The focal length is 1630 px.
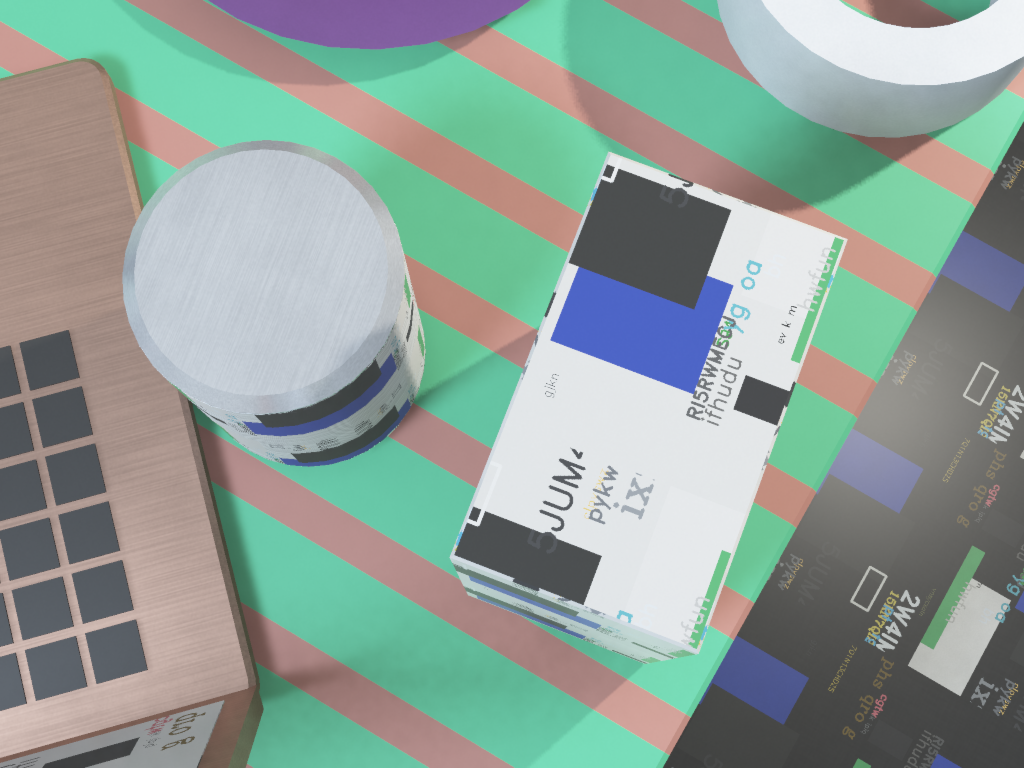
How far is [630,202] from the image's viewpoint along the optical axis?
15.04 inches

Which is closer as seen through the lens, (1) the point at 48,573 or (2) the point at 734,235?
(2) the point at 734,235

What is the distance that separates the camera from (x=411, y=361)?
19.01 inches

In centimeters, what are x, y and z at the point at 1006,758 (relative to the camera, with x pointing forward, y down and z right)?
(116.0, 26.7, 35.3)

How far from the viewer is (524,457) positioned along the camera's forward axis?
37.1 cm

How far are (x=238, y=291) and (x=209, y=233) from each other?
0.018 metres

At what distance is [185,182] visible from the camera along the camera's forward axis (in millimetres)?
427

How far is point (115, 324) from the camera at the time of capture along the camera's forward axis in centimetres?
52.0

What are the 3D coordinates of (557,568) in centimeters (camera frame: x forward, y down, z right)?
(36.6, 4.2, 1.0)

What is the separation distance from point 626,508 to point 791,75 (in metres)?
0.211

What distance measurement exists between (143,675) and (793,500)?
0.693 ft

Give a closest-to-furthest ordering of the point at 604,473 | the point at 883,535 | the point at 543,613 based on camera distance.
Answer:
the point at 604,473
the point at 543,613
the point at 883,535

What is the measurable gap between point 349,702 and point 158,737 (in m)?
0.067

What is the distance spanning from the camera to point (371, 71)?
1.800 ft

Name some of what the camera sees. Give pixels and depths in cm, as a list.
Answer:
- box (646, 413): 37.3 cm

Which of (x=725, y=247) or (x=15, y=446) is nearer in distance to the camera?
(x=725, y=247)

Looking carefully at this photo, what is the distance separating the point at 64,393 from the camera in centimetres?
51.5

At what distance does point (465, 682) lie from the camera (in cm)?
51.1
